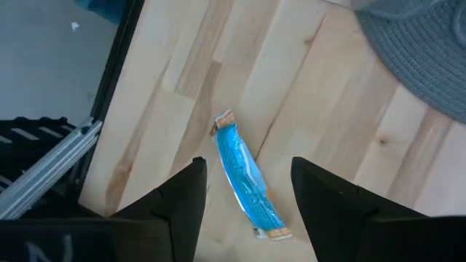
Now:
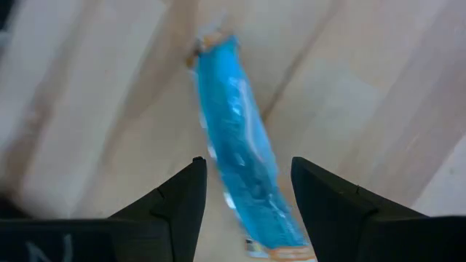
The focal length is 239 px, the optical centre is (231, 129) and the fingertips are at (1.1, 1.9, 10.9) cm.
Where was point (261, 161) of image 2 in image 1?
[255, 184]
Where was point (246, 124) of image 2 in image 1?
[246, 167]
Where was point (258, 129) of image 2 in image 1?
[252, 168]
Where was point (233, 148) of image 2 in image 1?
[240, 179]
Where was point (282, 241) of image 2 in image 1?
[272, 226]
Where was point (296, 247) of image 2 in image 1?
[280, 228]
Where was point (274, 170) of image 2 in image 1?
[263, 188]
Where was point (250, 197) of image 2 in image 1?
[252, 204]
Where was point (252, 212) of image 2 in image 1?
[253, 212]
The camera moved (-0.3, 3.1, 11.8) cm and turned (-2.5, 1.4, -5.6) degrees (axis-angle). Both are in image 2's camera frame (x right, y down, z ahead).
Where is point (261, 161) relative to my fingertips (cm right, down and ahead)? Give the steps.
Match in image 1: (255, 184)
Lens distortion: small
Without the rotation = (255, 184) rotated by (2.5, -1.4, 5.6) degrees = (244, 175)
Shift in x = 244 − 261 = -17 px
Pixels from centre = 244 − 231 = 13 px
Depth = (focal length × move right − pixels from centre × move ahead) ÷ shift = (239 × (-0.3) − 13 × 11.8) ÷ (-17) = (-71.7 − 153.4) ÷ (-17) = -225.1 ÷ (-17) = 13.2 cm
Right of the camera = (x − centre x) × depth ÷ focal length = (261 − 231) × 13.2 ÷ 239 = 1.7 cm
Down from the camera = (y − centre y) × depth ÷ focal length = (161 − 129) × 13.2 ÷ 239 = 1.8 cm
Offset = (right, down, depth) − fingertips = (1.7, 1.8, 13.2) − (1.1, 1.9, 10.9) = (0.6, -0.1, 2.3) cm
Is that point where the fingertips would close? no
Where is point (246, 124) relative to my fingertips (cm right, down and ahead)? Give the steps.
Match in image 1: (246, 167)
Lens distortion: small
Without the rotation = (246, 167) rotated by (2.5, -1.4, 5.6) degrees = (237, 157)
Shift in y = 157 − 124 = 33 px
Pixels from centre = 157 − 129 = 28 px
Depth = (focal length × move down − pixels from centre × move ahead) ÷ shift = (239 × 3.1 − 28 × 11.8) ÷ 33 = (740.9 − 330.4) ÷ 33 = 410.5 ÷ 33 = 12.4 cm
Right of the camera = (x − centre x) × depth ÷ focal length = (246 − 231) × 12.4 ÷ 239 = 0.8 cm
Down from the camera = (y − centre y) × depth ÷ focal length = (124 − 129) × 12.4 ÷ 239 = -0.3 cm
Offset = (right, down, depth) − fingertips = (0.8, -0.3, 12.4) − (1.1, 1.9, 10.9) = (-0.3, -2.2, 1.5) cm
Is that point where the fingertips would close? no
